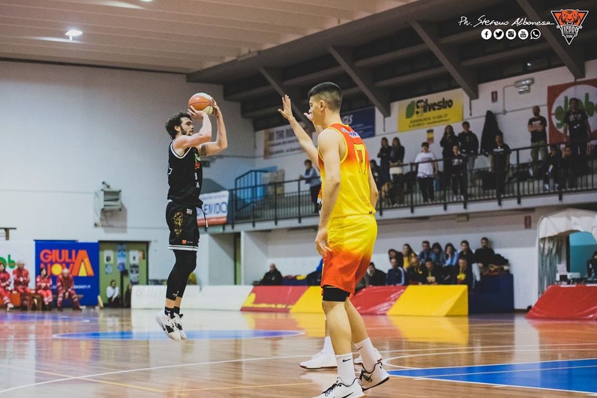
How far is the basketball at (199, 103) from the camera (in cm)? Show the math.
Edge pixels: (188, 100), (213, 109)
Real size ≈ 26.5 cm
Size in pixels = √((213 - 188)² + (109 - 100)²) = 27 px
Focal length ≈ 860 px
Depth = focal length × real size / size in pixels = 860 × 26.5 / 27 = 844.1 cm
